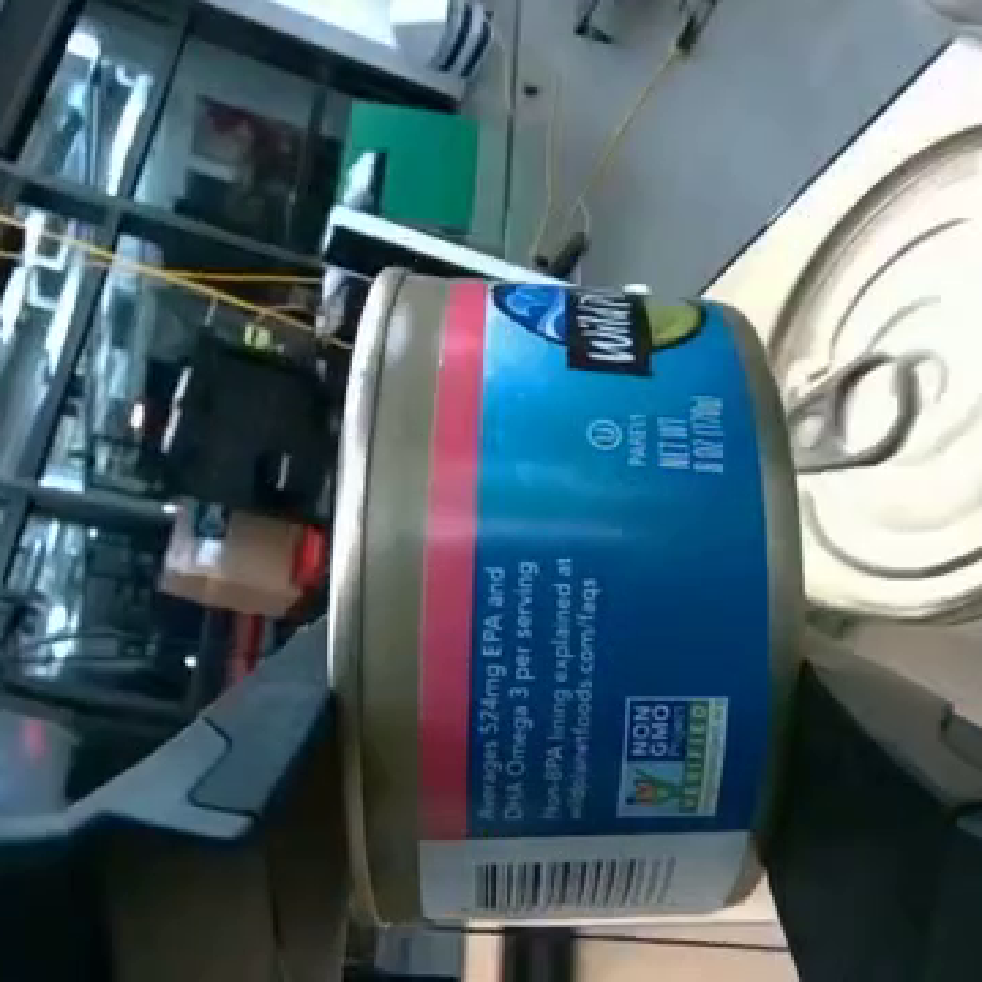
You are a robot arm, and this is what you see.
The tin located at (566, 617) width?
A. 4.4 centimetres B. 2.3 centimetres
A. 4.4 centimetres
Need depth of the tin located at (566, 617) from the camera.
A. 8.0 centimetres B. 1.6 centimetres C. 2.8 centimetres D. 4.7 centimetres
A. 8.0 centimetres
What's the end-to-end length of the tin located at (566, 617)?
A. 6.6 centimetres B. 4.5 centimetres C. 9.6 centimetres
A. 6.6 centimetres
